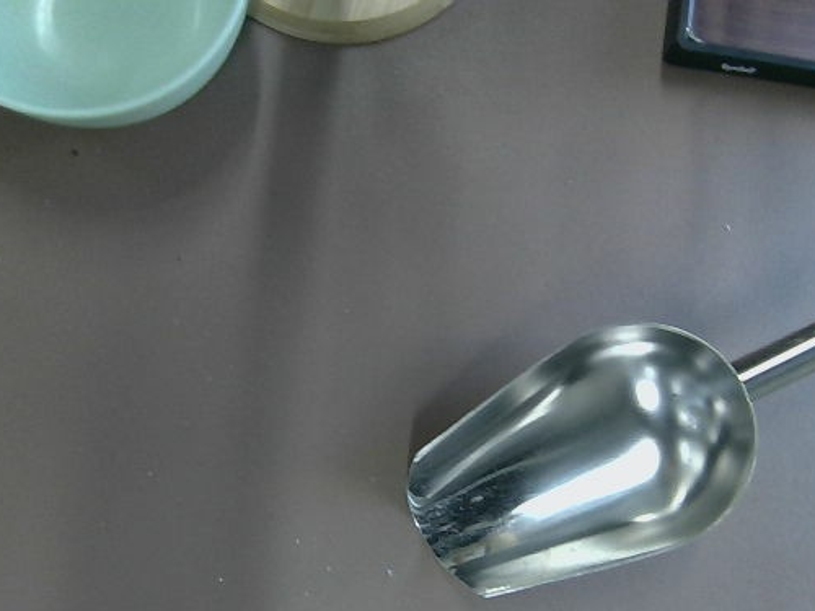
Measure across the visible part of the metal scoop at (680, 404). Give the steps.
Physical span ≈ 8.6 cm
Edges: (658, 325), (713, 523)
Span in pixels = √((713 - 658)² + (523 - 325)²) = 205 px
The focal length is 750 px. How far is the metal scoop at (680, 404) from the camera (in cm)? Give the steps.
Distance from the camera = focal length × physical span / span in pixels = 750 × 8.6 / 205 = 31.5 cm
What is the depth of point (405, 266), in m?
0.34
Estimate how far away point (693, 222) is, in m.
0.35
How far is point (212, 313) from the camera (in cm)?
33.8
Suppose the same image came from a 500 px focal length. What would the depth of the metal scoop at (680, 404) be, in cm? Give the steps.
Distance from the camera = focal length × physical span / span in pixels = 500 × 8.6 / 205 = 21.0 cm
